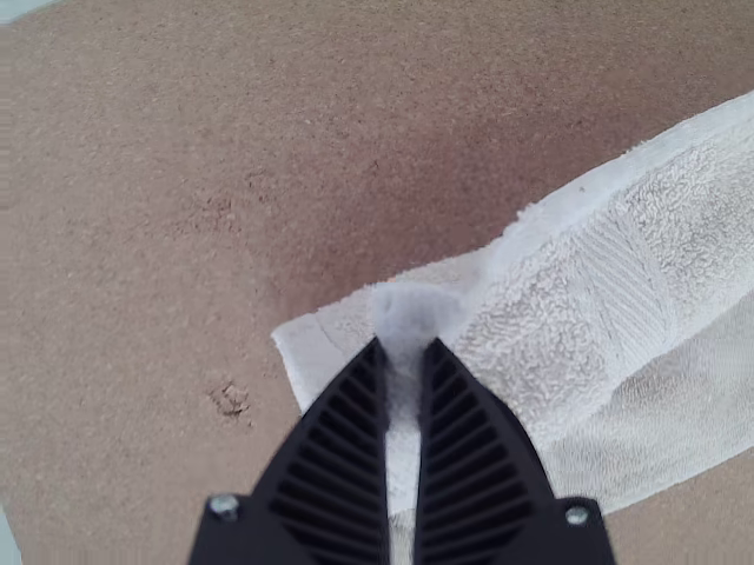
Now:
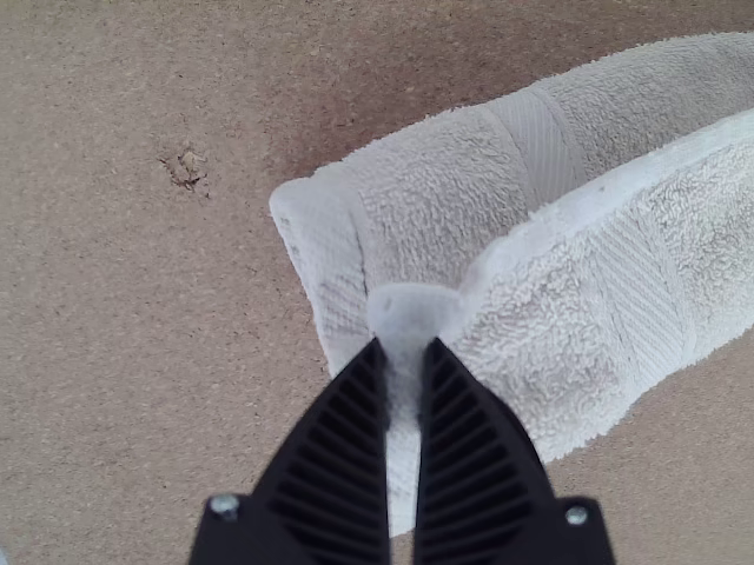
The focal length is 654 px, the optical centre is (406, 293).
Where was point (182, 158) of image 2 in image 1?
[226, 393]
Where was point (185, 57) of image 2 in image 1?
[223, 300]
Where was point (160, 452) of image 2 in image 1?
out of view
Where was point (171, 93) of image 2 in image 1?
[213, 334]
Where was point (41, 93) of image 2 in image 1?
[90, 315]
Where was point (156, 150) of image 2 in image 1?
[202, 385]
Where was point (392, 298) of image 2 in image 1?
moved
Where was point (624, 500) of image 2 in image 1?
out of view
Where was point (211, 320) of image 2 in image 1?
hidden
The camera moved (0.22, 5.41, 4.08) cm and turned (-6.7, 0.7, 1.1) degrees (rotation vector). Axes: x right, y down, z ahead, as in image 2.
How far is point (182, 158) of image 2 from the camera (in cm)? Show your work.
Match in image 1: (226, 393)
Lens distortion: too large to triangulate
Depth ≈ 19.1 cm
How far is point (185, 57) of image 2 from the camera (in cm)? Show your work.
Match in image 1: (223, 300)
Lens distortion: too large to triangulate
Depth ≈ 18.8 cm
